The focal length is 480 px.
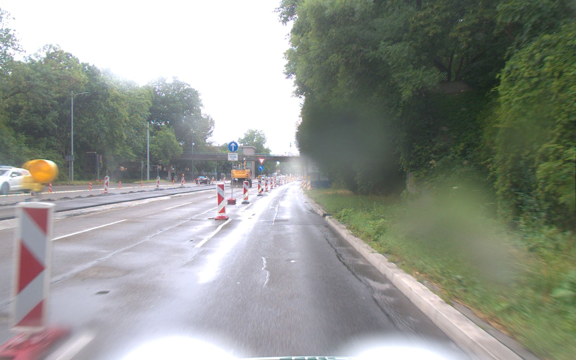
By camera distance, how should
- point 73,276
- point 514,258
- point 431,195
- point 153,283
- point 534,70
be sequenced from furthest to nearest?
point 431,195 > point 534,70 > point 153,283 > point 514,258 > point 73,276

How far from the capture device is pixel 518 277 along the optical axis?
5661 millimetres

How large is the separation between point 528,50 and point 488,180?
465cm

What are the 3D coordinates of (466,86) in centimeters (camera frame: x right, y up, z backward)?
(597, 297, -1664)

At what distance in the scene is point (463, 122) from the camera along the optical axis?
1591 centimetres

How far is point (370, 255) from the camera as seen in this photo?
30.6ft

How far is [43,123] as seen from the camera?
173 feet

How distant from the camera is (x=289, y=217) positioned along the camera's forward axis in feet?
61.1

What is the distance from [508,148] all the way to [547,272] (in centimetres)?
600

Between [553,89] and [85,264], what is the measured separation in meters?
9.31

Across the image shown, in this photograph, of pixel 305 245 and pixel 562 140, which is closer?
pixel 562 140

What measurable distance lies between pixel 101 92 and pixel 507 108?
55.3 metres

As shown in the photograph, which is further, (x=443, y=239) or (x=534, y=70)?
(x=534, y=70)

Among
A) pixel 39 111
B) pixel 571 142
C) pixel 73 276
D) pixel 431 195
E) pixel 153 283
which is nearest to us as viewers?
pixel 73 276

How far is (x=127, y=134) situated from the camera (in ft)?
249

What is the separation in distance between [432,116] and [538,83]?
19.0 ft

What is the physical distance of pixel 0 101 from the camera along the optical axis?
37649 millimetres

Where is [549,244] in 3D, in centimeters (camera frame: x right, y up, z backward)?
(349, -88, -658)

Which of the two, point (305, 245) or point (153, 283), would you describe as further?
point (305, 245)

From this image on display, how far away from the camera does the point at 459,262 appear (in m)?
6.25

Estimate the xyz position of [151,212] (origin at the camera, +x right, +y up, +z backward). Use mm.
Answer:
(-5666, -1365, -19490)

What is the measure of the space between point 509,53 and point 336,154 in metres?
16.7

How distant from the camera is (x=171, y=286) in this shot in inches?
266
